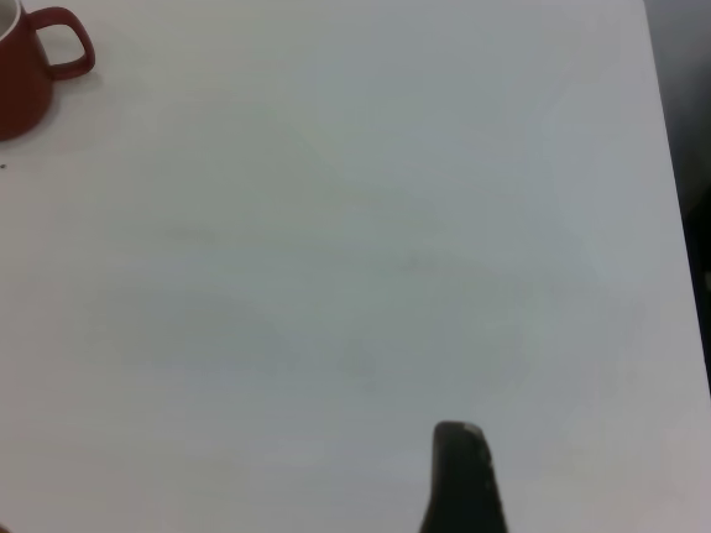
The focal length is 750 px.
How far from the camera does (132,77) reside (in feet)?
1.927

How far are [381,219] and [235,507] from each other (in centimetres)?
22.5

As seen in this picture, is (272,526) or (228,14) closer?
(272,526)

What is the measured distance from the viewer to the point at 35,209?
1.703 ft

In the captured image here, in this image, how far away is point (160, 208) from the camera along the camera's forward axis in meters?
0.531

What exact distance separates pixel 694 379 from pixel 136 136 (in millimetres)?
428

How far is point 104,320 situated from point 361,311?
168mm

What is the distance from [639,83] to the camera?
64.6 cm

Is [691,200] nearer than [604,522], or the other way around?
[604,522]

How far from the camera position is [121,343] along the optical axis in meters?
0.478

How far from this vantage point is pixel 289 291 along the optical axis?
510 mm

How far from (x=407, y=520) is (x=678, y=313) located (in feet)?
0.804

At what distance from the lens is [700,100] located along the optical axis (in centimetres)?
85.3

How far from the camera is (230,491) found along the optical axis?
44.0 centimetres

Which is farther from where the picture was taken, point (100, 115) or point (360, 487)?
point (100, 115)

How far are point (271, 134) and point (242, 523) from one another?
28.7 cm

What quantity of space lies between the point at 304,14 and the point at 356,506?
41.1 cm

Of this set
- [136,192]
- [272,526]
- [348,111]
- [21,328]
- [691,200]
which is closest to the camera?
[272,526]

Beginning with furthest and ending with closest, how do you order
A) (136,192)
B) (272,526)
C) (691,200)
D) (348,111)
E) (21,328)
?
(691,200) → (348,111) → (136,192) → (21,328) → (272,526)

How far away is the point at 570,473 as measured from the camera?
47.0 centimetres

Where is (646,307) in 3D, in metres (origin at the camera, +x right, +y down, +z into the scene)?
(0.203, 0.029, 0.536)

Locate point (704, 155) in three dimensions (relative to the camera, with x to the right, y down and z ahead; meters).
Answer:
(0.417, -0.133, 0.920)

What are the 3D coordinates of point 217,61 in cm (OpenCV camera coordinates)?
(-11.1, -16.5, 60.6)
